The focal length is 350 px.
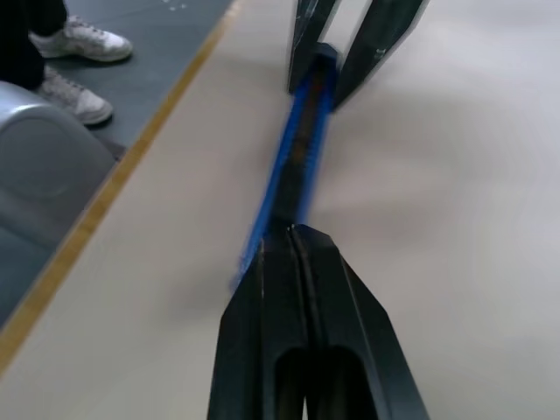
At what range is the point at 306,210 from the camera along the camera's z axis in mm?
111

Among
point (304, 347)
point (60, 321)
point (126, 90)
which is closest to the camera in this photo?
point (304, 347)

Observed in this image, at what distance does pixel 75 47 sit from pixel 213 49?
0.97 metres

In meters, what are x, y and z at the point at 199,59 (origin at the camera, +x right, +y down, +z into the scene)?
(-0.030, -0.060, 0.139)

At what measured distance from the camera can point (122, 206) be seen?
0.11m

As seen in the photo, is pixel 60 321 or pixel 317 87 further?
pixel 317 87

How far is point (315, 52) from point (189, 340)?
0.11 m

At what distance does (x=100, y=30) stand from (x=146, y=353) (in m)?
1.03

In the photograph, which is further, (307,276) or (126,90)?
(126,90)

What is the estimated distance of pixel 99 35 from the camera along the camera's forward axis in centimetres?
87.9

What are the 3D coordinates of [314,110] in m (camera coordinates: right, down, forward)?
(0.014, -0.035, 0.123)

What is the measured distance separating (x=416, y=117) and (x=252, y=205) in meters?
0.07

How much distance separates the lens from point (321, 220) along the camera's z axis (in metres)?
0.11

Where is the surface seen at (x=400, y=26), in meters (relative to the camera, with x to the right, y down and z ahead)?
(0.042, -0.061, 0.114)

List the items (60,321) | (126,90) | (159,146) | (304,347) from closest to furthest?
(304,347) → (60,321) → (159,146) → (126,90)

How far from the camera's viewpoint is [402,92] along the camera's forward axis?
132 millimetres

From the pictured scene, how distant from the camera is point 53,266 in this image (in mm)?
96

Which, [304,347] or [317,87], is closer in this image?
[304,347]

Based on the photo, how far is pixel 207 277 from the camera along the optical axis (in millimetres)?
98

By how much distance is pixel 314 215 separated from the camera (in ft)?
0.36

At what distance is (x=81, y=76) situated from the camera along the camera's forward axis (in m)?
0.87

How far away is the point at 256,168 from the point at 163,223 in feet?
0.11
